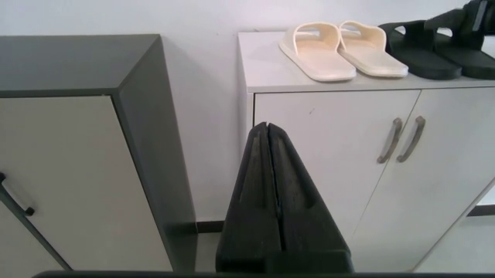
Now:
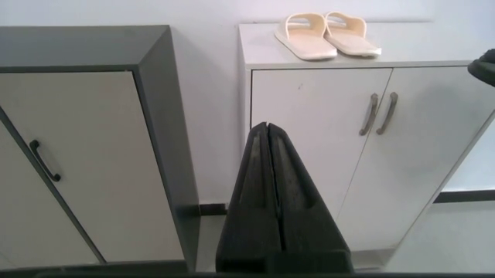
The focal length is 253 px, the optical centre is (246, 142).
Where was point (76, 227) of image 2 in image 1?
[57, 260]
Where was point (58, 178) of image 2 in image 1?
[31, 212]
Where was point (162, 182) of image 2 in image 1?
[151, 214]
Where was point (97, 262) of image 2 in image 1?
out of view
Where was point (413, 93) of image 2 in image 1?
[442, 117]
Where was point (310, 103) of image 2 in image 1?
[322, 129]
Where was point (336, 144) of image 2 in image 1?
[350, 173]
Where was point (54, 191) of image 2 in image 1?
[28, 225]
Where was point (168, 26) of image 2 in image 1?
[158, 36]
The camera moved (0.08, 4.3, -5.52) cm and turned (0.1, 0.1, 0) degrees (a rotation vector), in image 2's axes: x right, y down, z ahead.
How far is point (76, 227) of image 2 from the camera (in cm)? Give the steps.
In image 1: (57, 260)
Lens distortion: small
Corrected for the turn = (57, 260) rotated by (-0.1, -0.1, 0) degrees = (56, 261)
Shift in y = 261 − 227 = 34 px
Pixels from centre = 261 − 142 = 119 px
Depth = (focal length × move down − pixels from centre × move ahead) / shift = (253 × 4.3 − 119 × (-5.52)) / 34 = (1087.9 − (-656.88)) / 34 = 1744.78 / 34 = 51.3 cm
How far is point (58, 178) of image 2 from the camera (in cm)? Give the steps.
In image 1: (31, 212)
Lens distortion: small
Corrected for the turn = (31, 212) rotated by (-0.1, -0.1, 0) degrees = (30, 213)
Shift in y = 213 − 178 = 35 px
Pixels from centre = 213 − 142 = 71 px
Depth = (focal length × move down − pixels from centre × move ahead) / shift = (253 × 4.3 − 71 × (-5.52)) / 35 = (1087.9 − (-391.92)) / 35 = 1479.82 / 35 = 42.3 cm
